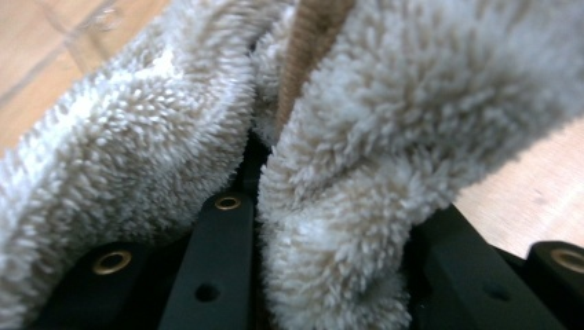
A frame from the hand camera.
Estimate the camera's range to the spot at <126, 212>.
6.8 centimeters or so.
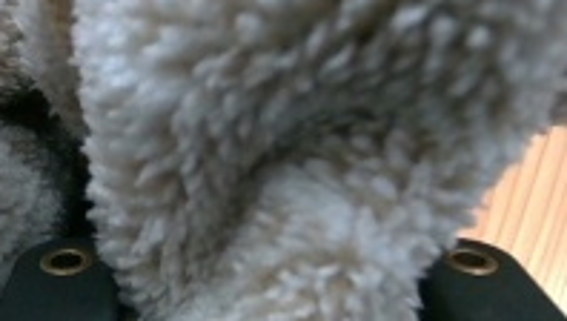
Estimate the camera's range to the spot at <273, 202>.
6.4 centimeters or so.
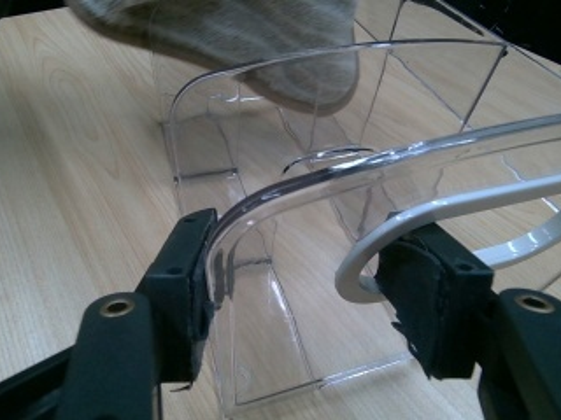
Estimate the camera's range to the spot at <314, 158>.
30.1 centimeters or so.
